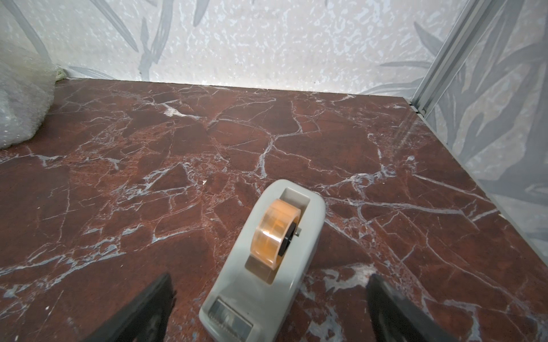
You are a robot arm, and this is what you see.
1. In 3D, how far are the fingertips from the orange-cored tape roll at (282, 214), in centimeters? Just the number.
4.6
